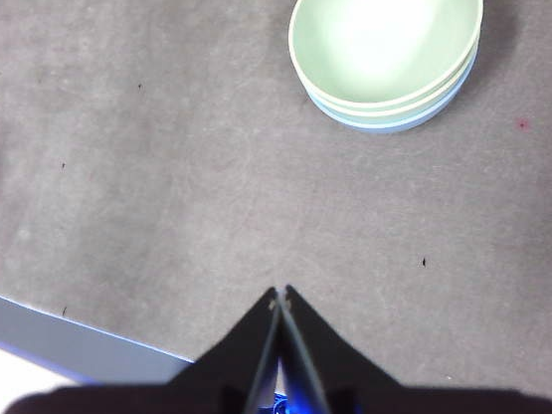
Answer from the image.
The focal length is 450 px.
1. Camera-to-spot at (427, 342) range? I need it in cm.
34.2 centimeters
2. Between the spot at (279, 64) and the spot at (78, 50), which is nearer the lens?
the spot at (279, 64)
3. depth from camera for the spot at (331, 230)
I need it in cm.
38.7 centimeters
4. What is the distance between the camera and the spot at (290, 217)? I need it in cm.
40.1 centimeters
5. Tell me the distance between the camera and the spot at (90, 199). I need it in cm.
47.8 centimeters
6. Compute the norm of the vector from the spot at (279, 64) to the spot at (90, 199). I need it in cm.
24.3 centimeters
